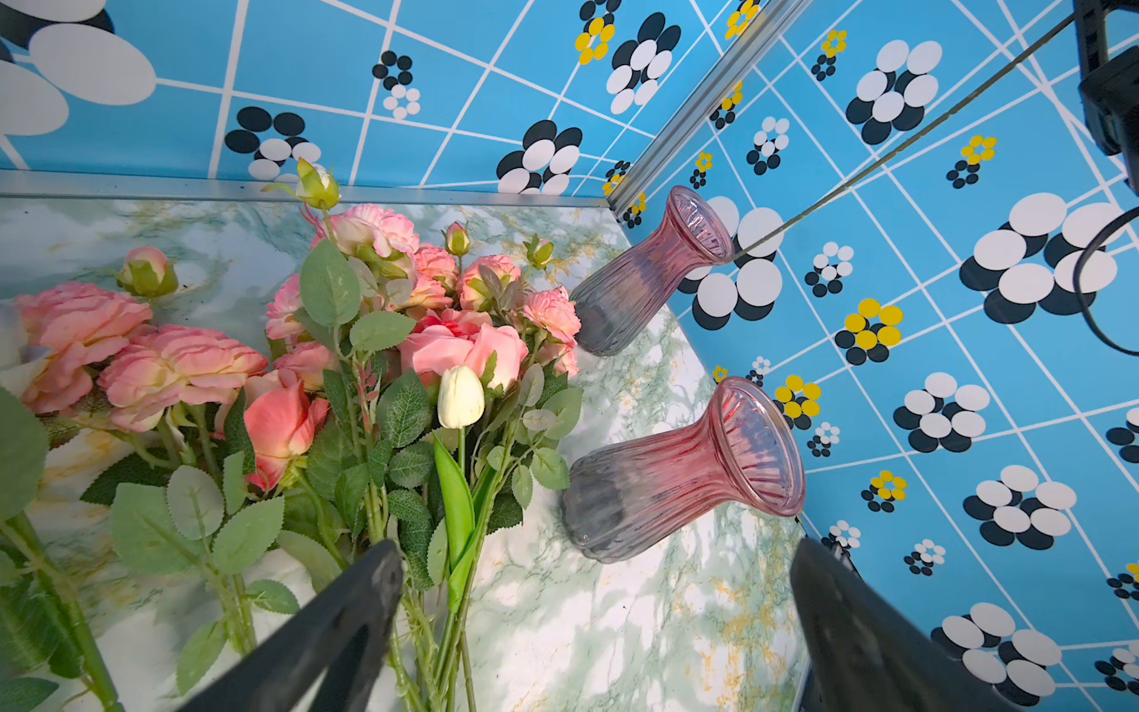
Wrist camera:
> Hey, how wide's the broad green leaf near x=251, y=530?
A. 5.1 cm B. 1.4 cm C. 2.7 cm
C
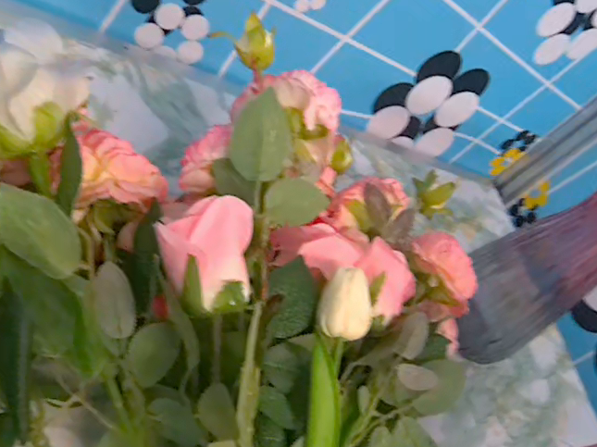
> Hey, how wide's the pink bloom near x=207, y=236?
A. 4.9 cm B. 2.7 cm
A
